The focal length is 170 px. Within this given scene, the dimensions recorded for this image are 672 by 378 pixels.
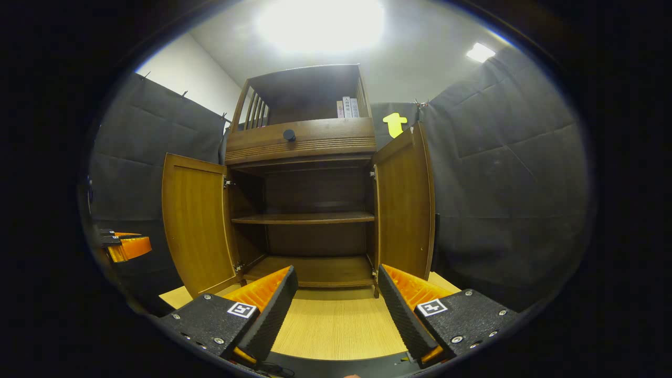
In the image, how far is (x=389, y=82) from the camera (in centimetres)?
131.1

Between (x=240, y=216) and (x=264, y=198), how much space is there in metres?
0.224

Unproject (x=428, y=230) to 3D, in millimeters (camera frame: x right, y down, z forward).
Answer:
(160, 75, 258)

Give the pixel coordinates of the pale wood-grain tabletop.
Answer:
[336,325]

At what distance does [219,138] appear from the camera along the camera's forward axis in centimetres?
109.1

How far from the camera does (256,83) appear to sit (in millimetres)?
617

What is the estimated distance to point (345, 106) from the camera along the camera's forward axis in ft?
2.571

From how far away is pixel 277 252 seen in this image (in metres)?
0.828

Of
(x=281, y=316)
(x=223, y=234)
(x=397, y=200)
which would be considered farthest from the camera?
(x=223, y=234)

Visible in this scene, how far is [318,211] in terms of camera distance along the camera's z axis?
804mm

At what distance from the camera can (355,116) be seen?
0.769 metres

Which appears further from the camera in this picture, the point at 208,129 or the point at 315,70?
the point at 208,129

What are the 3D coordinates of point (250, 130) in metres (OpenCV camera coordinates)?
(-0.315, -0.256, 0.518)

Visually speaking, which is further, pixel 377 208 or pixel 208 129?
pixel 208 129

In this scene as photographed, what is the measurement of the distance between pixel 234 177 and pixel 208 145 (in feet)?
2.634

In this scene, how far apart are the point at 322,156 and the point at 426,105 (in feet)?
3.844

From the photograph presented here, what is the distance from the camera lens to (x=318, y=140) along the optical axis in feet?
1.714

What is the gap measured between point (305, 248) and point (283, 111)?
2.966 feet
